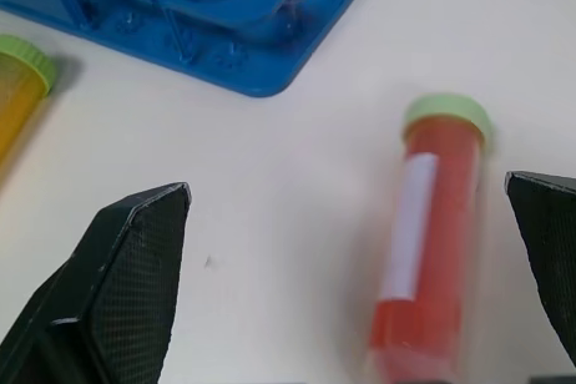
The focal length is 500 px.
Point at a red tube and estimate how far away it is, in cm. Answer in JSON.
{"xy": [415, 336], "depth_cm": 15.2}
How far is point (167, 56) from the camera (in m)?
0.26
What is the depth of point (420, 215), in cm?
17.6
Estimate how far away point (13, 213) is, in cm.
21.9
